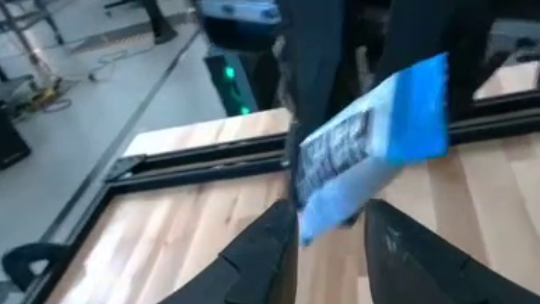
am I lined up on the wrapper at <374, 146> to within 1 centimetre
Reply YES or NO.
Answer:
NO.
